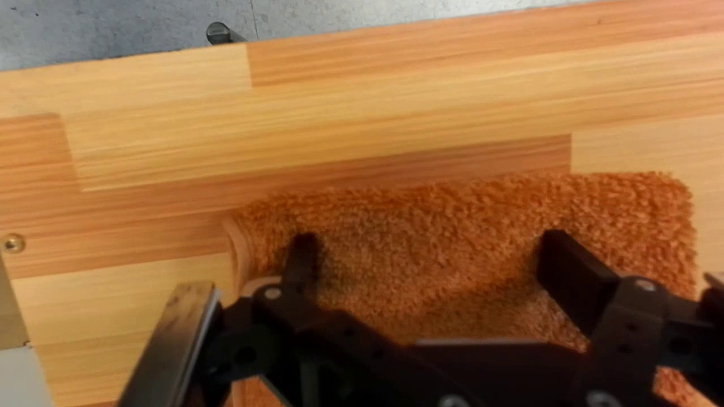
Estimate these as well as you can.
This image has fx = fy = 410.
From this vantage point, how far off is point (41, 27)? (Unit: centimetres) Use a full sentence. The range from the camera to point (41, 27) is 66.3 centimetres.
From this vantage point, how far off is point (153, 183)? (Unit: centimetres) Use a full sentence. The range from the camera to point (153, 183) is 15.7 centimetres.
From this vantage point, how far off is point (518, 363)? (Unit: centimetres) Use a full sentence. The range from the camera to point (518, 363) is 8.7 centimetres.
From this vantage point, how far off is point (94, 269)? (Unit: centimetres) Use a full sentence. The range from the camera to point (94, 269) is 16.3 centimetres.
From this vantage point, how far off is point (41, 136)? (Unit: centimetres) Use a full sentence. The range from the camera to point (41, 136) is 15.1 centimetres.
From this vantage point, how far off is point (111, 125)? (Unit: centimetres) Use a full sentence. The range from the camera to point (111, 125) is 15.2 centimetres.
